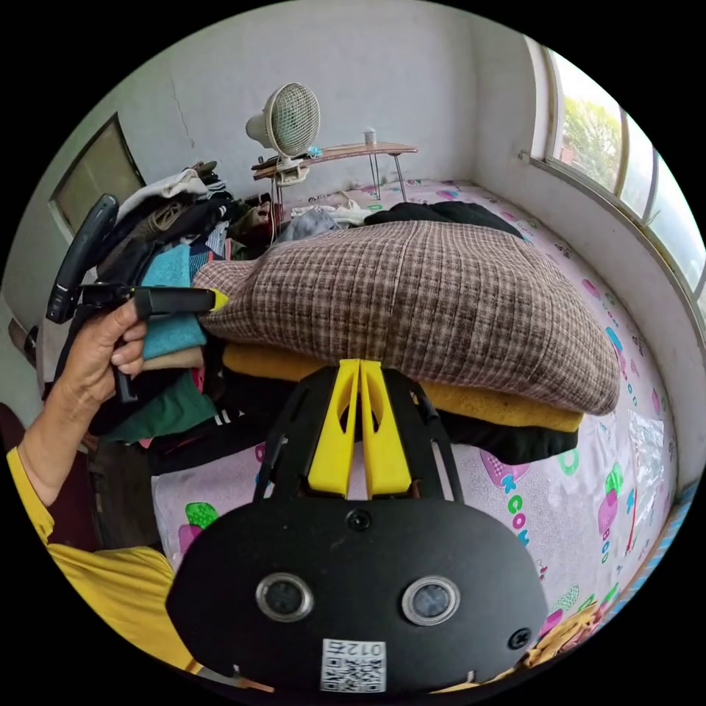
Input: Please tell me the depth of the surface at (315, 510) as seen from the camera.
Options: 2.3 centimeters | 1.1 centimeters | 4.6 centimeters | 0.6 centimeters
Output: 4.6 centimeters
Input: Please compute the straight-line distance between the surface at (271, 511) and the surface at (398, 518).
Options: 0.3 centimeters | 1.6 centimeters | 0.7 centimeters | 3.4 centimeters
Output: 3.4 centimeters
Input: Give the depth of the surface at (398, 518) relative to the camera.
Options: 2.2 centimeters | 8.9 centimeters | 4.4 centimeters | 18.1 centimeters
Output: 4.4 centimeters
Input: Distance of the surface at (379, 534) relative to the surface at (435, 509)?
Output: 1.7 centimeters
